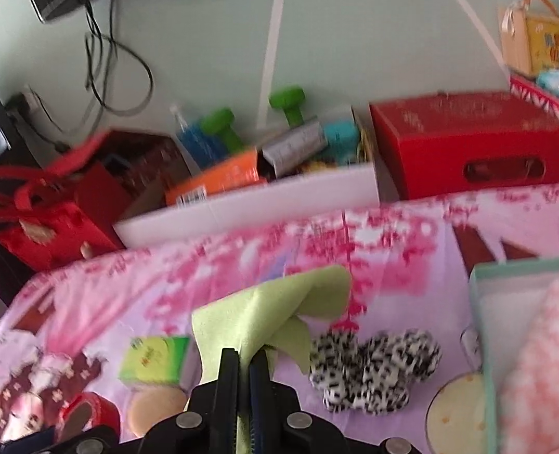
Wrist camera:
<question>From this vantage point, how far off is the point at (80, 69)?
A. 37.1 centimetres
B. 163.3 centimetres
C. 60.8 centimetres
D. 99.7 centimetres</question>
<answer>C.</answer>
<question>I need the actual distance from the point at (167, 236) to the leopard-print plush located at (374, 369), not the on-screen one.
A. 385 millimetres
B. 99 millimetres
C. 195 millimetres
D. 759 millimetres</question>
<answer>A.</answer>
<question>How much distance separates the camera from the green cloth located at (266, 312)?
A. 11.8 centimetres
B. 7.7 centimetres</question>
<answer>A.</answer>
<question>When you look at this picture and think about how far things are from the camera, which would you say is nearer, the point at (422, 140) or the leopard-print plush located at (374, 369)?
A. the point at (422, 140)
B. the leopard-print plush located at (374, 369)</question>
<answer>B.</answer>
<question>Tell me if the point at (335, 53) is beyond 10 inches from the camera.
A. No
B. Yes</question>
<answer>B.</answer>
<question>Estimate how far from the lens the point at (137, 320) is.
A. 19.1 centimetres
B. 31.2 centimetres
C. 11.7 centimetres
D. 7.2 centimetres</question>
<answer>B.</answer>
